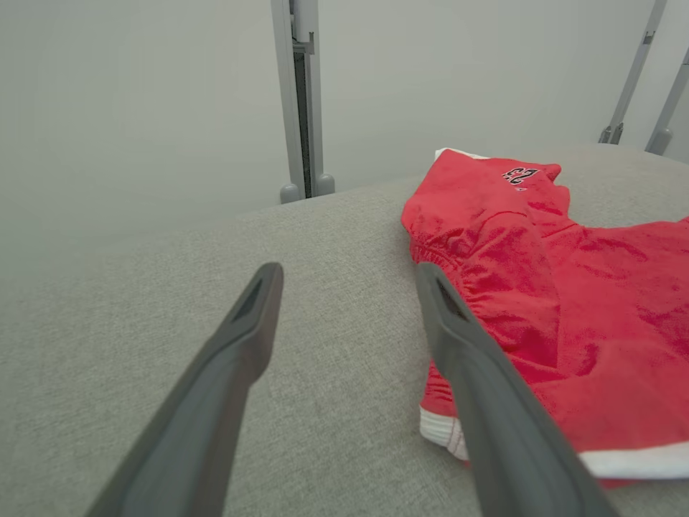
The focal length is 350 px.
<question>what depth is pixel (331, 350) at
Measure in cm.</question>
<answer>20.9 cm.</answer>
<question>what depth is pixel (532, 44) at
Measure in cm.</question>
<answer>77.4 cm.</answer>
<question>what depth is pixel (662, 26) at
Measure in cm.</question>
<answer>87.5 cm.</answer>
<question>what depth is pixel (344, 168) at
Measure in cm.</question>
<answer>75.6 cm.</answer>
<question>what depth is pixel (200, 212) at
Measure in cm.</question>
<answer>65.7 cm.</answer>
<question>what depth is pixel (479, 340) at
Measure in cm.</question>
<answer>7.8 cm.</answer>
